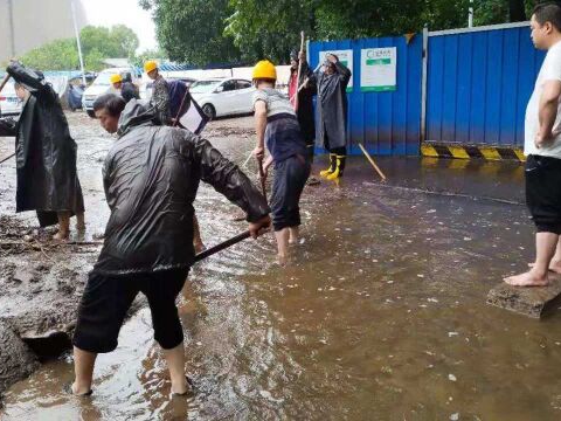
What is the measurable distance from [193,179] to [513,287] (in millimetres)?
2512

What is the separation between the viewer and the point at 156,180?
2.89 meters

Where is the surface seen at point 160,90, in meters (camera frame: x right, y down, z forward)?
(-1.19, -1.19, 5.85)

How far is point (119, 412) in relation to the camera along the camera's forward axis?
317 centimetres

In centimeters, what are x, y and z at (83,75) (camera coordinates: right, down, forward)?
(-1203, -824, 3596)

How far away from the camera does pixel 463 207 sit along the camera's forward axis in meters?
7.13

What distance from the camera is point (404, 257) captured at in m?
5.40

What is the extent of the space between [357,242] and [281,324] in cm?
200

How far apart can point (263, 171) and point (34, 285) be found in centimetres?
226

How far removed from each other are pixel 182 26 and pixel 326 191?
23.0 meters

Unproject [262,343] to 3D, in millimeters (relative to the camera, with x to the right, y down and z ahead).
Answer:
(-119, 871, 3891)

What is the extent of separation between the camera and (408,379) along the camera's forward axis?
3360 millimetres

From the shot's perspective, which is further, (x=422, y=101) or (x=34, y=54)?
(x=34, y=54)

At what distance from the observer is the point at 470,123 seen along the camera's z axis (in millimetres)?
9946

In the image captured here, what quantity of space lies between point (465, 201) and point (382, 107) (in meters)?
3.72

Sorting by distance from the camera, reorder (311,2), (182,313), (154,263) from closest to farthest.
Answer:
(154,263) < (182,313) < (311,2)

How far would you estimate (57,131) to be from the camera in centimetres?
618

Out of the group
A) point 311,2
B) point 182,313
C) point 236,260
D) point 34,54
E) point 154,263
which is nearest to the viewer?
point 154,263

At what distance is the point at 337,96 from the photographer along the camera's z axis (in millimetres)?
8919

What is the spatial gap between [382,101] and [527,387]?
797 centimetres

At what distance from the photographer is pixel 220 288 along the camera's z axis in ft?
16.0

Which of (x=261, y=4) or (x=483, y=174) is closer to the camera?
(x=483, y=174)
